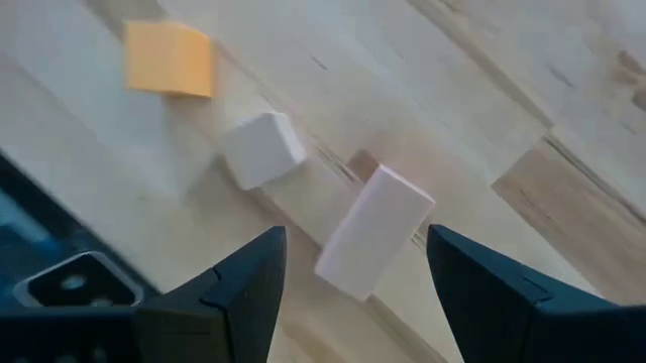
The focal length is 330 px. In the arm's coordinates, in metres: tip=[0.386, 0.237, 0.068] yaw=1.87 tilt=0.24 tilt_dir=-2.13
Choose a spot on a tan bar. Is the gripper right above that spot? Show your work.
Tan bar: pixel (373, 232)
Spot straight below the gripper: (368, 200)
Gap right in the picture ≈ 0.003 m
Gap up in the picture ≈ -0.015 m
Picture right, in the arm's axes = (cos(yaw), sin(yaw)) = (cos(1.87), sin(1.87)) = (-0.295, 0.956)
Picture up, in the arm's axes = (-sin(yaw), cos(yaw)) = (-0.956, -0.295)
Move = gap right · picture right + gap up · picture up = 0.003 · (-0.295, 0.956) + (-0.015) · (-0.956, -0.295) = (0.013, 0.007) m
New position = tip + move = (0.386, 0.237) + (0.013, 0.007) = (0.399, 0.244) m
Length of the move = √(0.013² + 0.007²) = 0.015 m
Lined up (within 0.02 m)? 0.015 < 0.02, so yes
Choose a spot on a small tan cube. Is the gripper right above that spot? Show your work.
Small tan cube: pixel (168, 58)
Spot straight below the gripper: (368, 200)
Gap right in the picture ≈ -0.093 m
Gap up in the picture ≈ 0.067 m
Picture right, in the arm's axes = (cos(yaw), sin(yaw)) = (cos(1.87), sin(1.87)) = (-0.295, 0.956)
Picture up, in the arm's axes = (-sin(yaw), cos(yaw)) = (-0.956, -0.295)
Move = gap right · picture right + gap up · picture up = -0.093 · (-0.295, 0.956) + 0.067 · (-0.956, -0.295) = (-0.037, -0.109) m
New position = tip + move = (0.386, 0.237) + (-0.037, -0.109) = (0.349, 0.128) m
Length of the move = √((-0.037)² + (-0.109)²) = 0.115 m
Lined up (within 0.02 m)? 0.115 ≥ 0.02, so no
